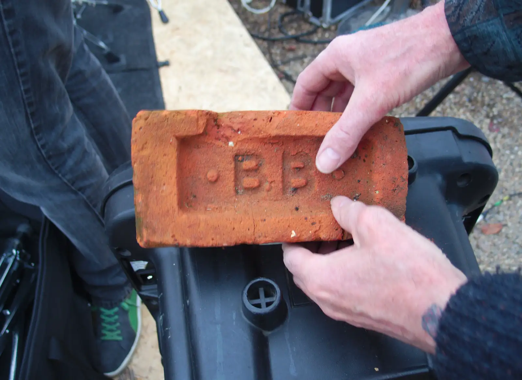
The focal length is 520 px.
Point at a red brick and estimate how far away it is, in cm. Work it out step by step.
Position in the image: (253, 177)
Edge pixels: (134, 181), (406, 170)
Size in the image = √((406 - 134)² + (181 - 170)²) = 272 px
True size ≈ 22.3 cm
Distance = focal length · true size / size in the image = 520 · 22.3 / 272 = 42.6 cm
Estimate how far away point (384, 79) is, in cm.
43.8
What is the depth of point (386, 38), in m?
0.45
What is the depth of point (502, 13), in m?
0.43
